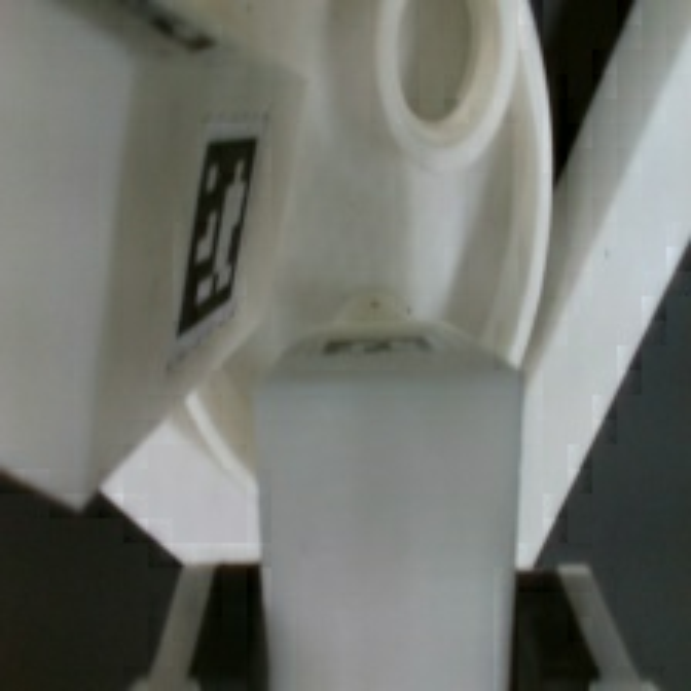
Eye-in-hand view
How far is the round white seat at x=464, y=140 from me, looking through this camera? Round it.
13 centimeters
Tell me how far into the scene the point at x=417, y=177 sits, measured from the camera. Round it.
14 centimeters
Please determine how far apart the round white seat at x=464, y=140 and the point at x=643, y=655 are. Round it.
13 centimeters
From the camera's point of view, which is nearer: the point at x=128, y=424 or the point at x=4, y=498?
The point at x=128, y=424
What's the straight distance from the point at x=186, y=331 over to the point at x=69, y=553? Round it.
12 centimeters
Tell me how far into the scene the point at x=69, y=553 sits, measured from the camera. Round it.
17 centimeters
